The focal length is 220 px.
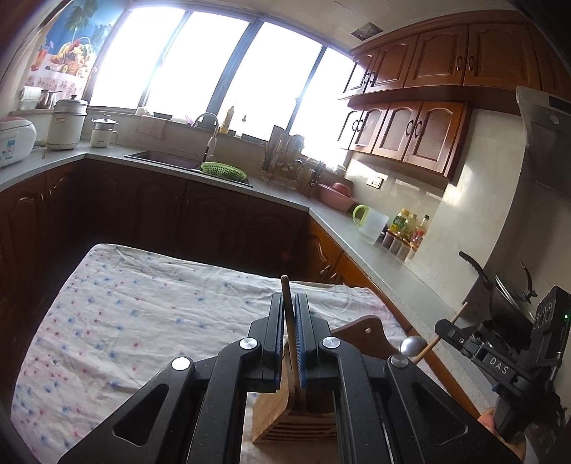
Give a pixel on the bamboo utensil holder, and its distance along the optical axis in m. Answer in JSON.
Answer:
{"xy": [278, 418], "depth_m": 0.145}

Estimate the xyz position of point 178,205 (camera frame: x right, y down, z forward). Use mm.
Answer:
(-560, -195, 1014)

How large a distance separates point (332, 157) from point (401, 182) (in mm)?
715

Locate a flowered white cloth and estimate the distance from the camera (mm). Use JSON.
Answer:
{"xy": [143, 321], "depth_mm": 280}

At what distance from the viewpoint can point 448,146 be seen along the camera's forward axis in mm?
757

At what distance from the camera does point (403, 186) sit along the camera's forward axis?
4.117ft

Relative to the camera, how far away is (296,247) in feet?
4.33

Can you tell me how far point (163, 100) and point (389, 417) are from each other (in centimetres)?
183.1

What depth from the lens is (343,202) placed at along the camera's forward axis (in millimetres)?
1603

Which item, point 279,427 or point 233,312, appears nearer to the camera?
point 279,427

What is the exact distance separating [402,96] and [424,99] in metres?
0.16

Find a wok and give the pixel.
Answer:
(507,300)

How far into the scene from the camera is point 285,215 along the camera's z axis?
3.992 ft

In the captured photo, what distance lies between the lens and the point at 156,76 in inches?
40.84

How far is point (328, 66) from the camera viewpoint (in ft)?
4.54

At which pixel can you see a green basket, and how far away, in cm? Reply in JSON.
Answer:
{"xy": [223, 170], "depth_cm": 111.9}

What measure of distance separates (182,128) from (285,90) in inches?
32.63

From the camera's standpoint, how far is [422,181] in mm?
1107

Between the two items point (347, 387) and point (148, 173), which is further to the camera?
point (148, 173)

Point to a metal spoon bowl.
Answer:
(412, 344)

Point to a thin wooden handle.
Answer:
(286,286)

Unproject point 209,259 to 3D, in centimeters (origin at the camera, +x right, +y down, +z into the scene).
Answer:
(-45.2, 8.9, 119.5)

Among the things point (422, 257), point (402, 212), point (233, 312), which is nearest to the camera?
point (233, 312)
